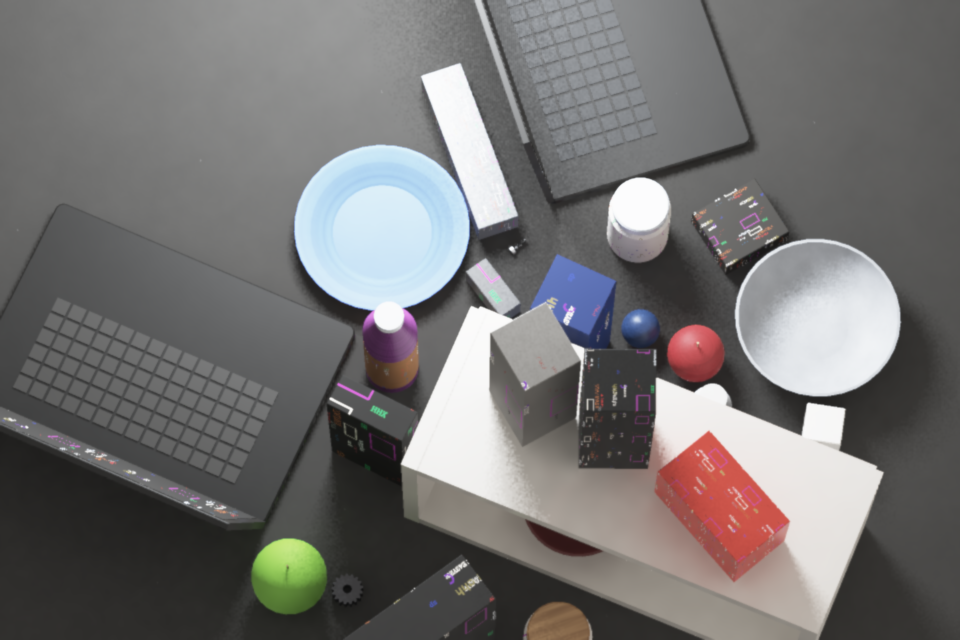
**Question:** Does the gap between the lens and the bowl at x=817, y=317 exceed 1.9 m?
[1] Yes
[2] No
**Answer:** 1

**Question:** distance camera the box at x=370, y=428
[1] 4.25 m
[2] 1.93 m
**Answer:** 1

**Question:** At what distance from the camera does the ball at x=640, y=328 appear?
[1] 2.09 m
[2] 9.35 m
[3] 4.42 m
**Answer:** 3

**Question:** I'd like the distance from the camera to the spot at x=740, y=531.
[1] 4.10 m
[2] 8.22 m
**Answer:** 1

